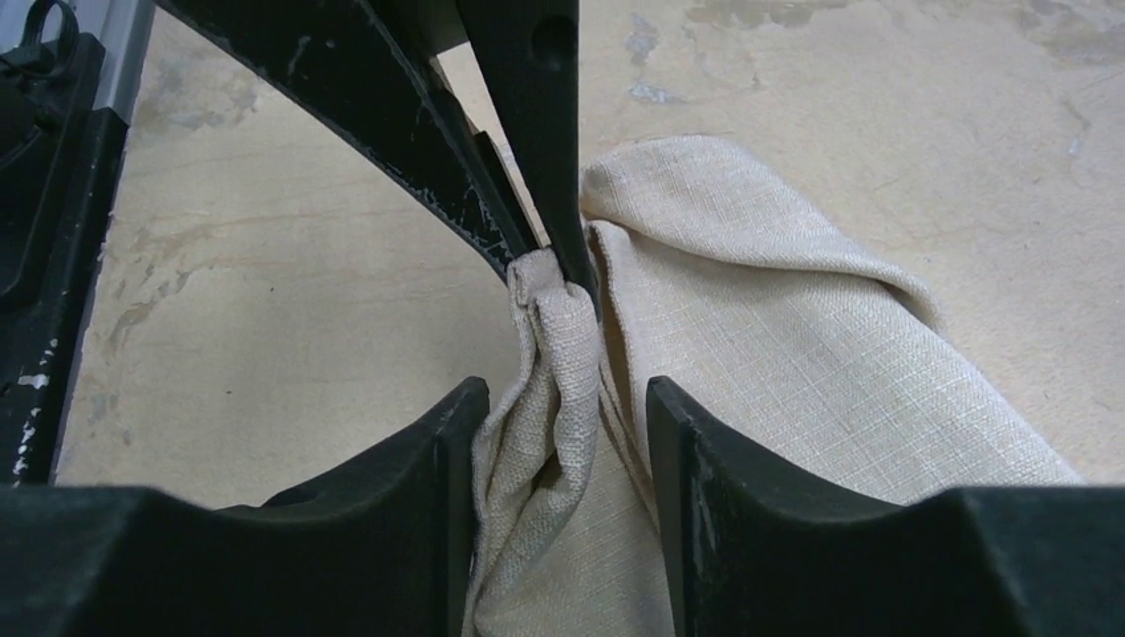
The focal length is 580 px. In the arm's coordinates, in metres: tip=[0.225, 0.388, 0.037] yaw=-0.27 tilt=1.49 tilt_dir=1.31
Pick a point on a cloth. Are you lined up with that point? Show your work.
Cloth: at (759, 311)
Going straight down, the gripper lands at: (582, 434)
Error right in the image: about 0.056 m
Error up in the image: about 0.032 m
Image right, in the arm's axes = (cos(yaw), sin(yaw)) = (cos(-0.27), sin(-0.27)) = (0.964, -0.267)
Image up, in the arm's axes = (-sin(yaw), cos(yaw)) = (0.267, 0.964)
Move = error right * image right + error up * image up = 0.056 * (0.964, -0.267) + 0.032 * (0.267, 0.964) = (0.063, 0.016) m
Goal = tip + move = (0.225, 0.388) + (0.063, 0.016) = (0.288, 0.404) m
Distance to move = sqrt(0.063^2 + 0.016^2) = 0.065 m
Lined up (within 0.02 m)? 0.065 >= 0.02, so no
